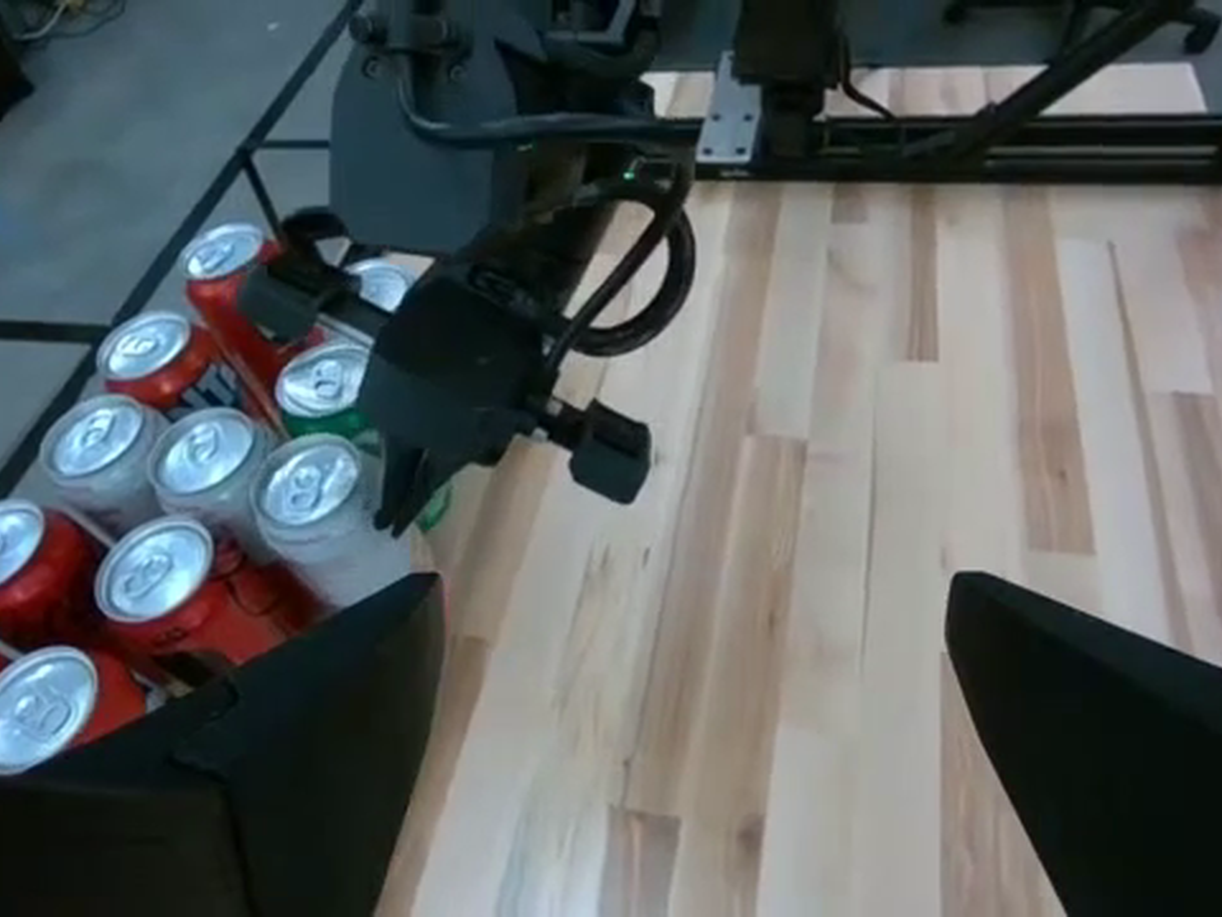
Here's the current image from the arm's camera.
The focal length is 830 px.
Suppose this photo were printed on window glass so it reads correctly from indoors. Seen from indoors, is the green can at (x=316, y=390) to the right or left of the silver can at (x=108, y=431)?
1) right
2) left
-> 1)
Turn this picture upside down. Is the green can at (x=316, y=390) then on the right or left of the silver can at (x=108, y=431)?
1) right
2) left
-> 2)
